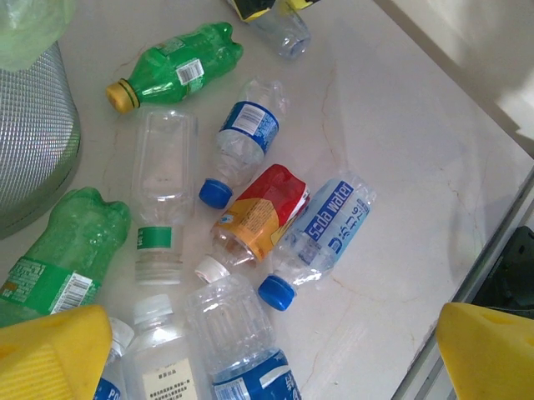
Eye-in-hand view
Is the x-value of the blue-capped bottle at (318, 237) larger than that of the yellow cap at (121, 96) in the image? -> yes
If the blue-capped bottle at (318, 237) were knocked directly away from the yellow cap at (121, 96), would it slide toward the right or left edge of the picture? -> right
